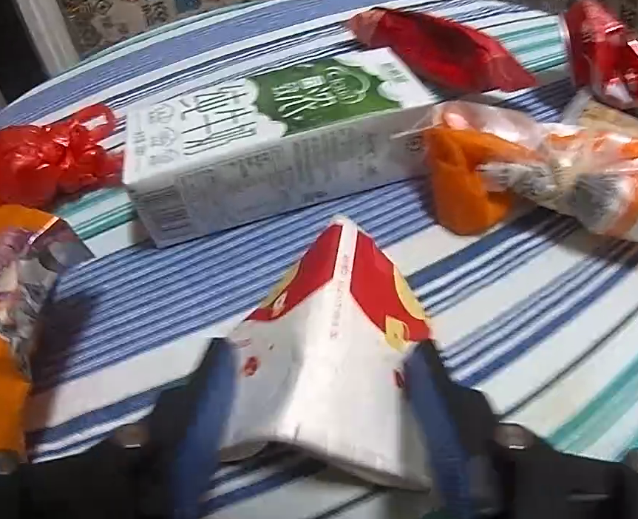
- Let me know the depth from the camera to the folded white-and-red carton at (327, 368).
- Maybe 10.3 centimetres.
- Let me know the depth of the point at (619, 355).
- Maybe 12.3 centimetres.
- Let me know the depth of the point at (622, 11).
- Maybe 61.4 centimetres.
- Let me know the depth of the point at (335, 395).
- Maybe 10.1 centimetres.
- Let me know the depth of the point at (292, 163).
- Maybe 15.7 centimetres.
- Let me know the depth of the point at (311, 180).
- Maybe 16.5 centimetres.
